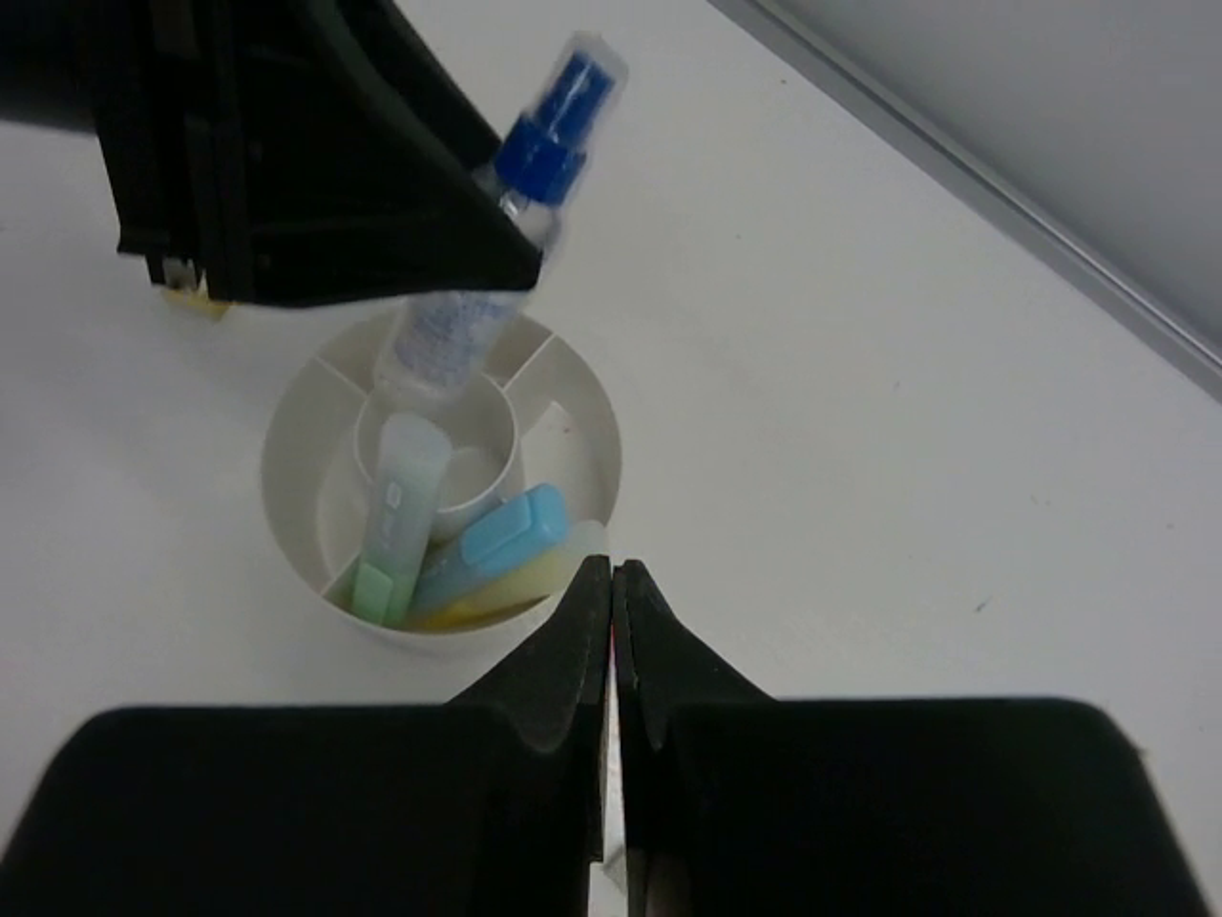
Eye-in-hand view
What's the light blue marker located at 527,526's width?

My estimate is 2.2 centimeters.

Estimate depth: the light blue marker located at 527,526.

Roughly 26.7 centimeters from the viewpoint.

